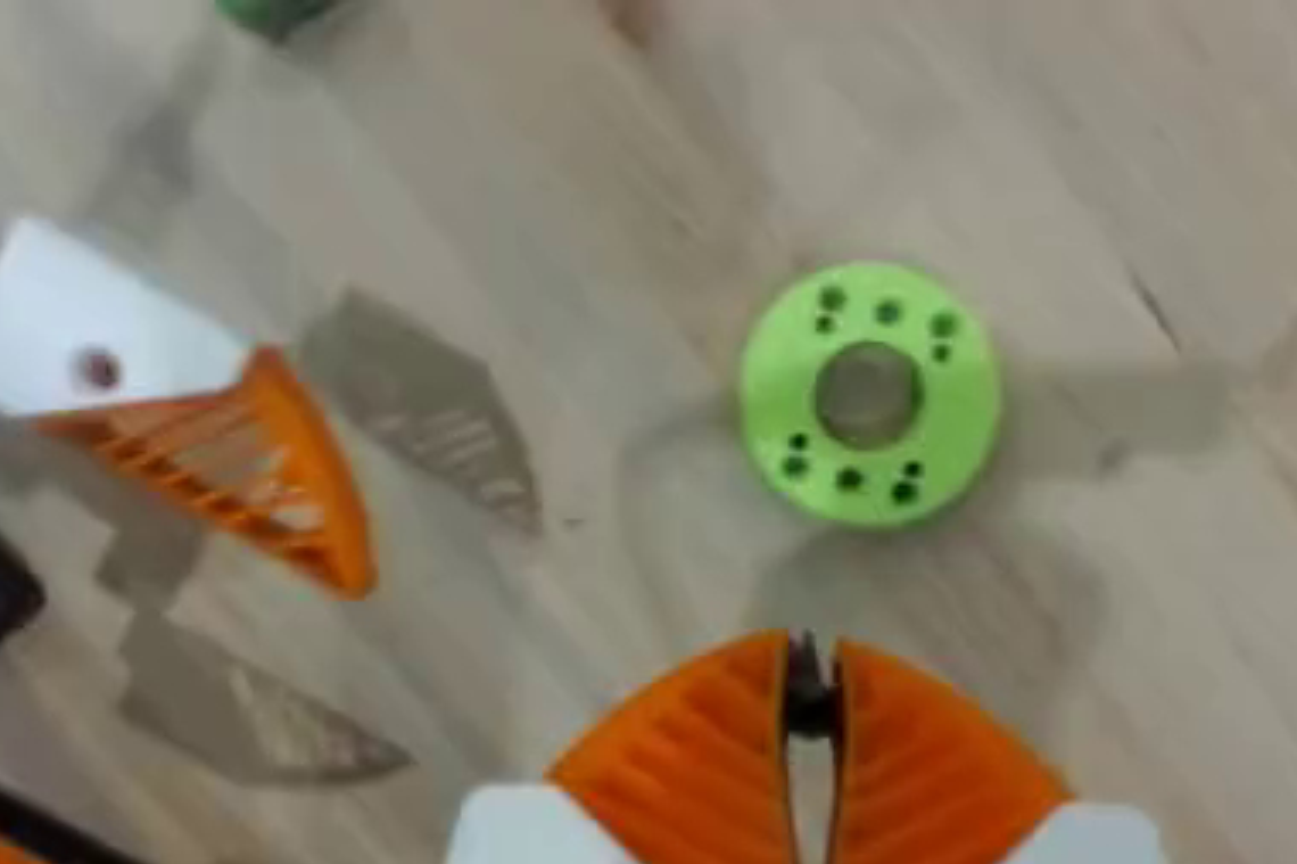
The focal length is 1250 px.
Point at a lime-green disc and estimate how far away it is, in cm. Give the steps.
Pixel: (872, 483)
Endpoints: (870, 264), (870, 527)
Apparent span = 527 − 264 = 263 px
Physical span ≈ 8.8 cm
Distance = focal length × physical span / apparent span = 1250 × 8.8 / 263 = 41.8 cm
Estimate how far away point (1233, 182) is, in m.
0.425
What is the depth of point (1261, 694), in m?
0.460
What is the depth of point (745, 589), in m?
0.456
